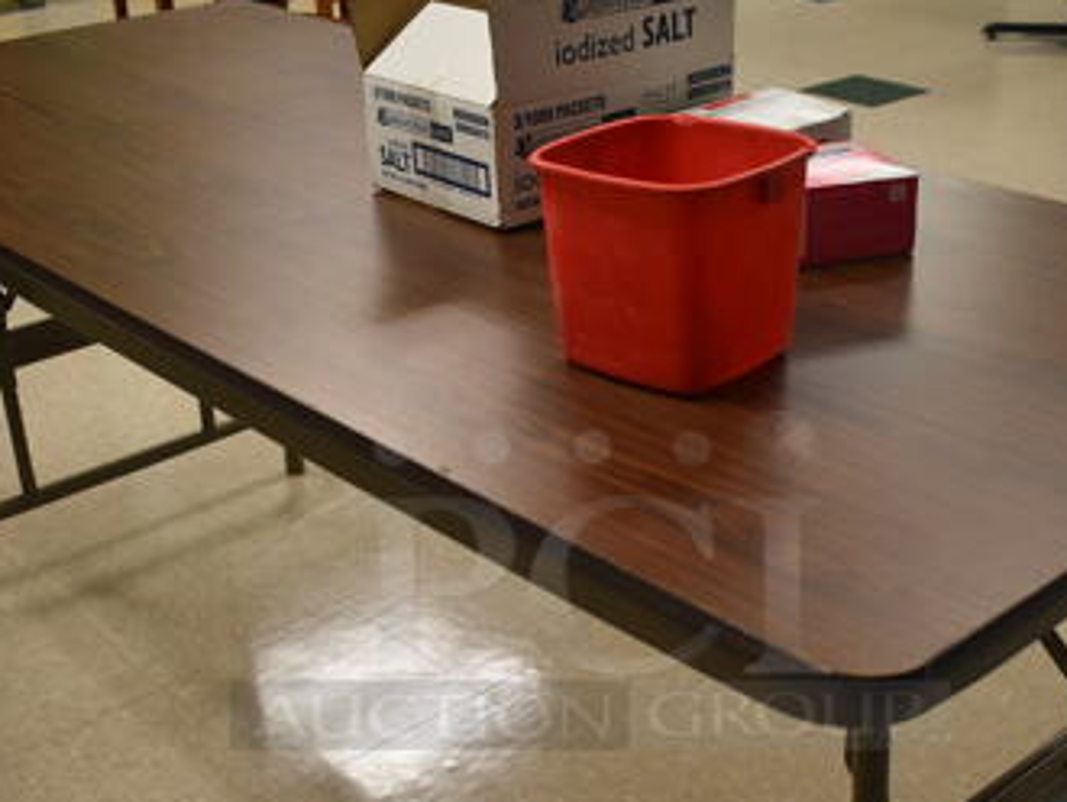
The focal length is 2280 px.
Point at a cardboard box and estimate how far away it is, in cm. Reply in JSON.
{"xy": [525, 59], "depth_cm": 188.3}
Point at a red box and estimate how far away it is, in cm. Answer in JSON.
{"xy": [858, 205], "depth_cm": 186.5}
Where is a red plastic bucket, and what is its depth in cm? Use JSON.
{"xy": [674, 247], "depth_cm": 159.0}
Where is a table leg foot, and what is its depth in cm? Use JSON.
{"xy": [59, 496], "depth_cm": 285.5}
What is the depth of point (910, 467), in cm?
157.9
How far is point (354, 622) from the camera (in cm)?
269.5
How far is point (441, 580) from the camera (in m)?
2.78
